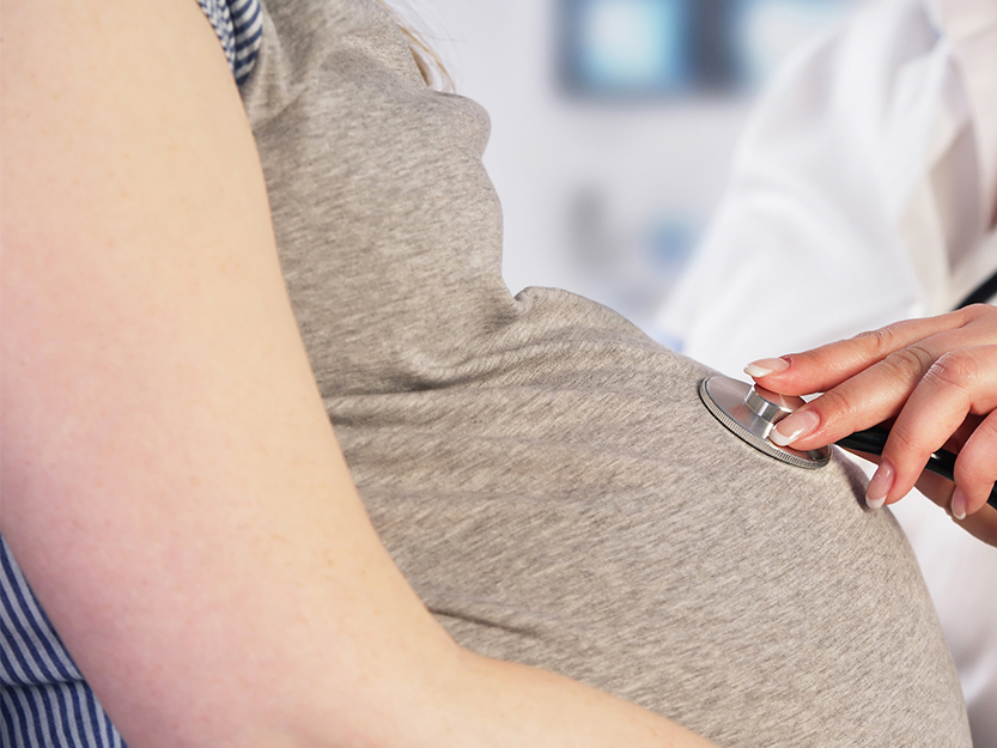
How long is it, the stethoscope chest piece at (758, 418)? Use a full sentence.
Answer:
The physical length of the stethoscope chest piece at (758, 418) comes to roughly 45 mm.
